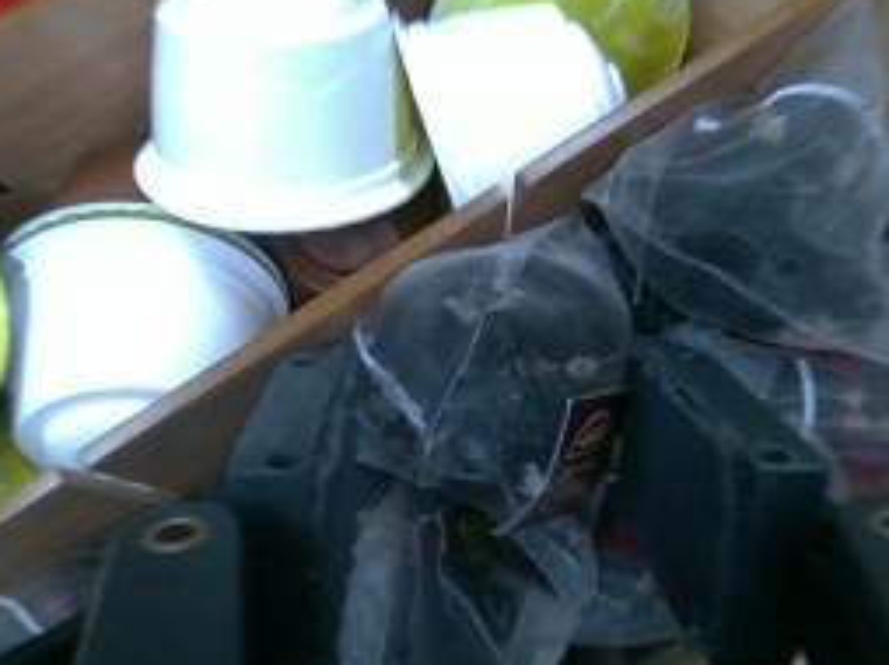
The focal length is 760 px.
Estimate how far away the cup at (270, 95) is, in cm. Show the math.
Real size: about 4.2 cm
Edge pixels: (152, 130), (397, 58)
Apparent size = sqrt((397 - 152)^2 + (130 - 58)^2) = 255 px
Distance from the camera = focal length * real size / apparent size = 760 * 4.2 / 255 = 12.5 cm
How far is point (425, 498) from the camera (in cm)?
8.7
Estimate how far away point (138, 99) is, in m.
0.141
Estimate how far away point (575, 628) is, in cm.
9.2
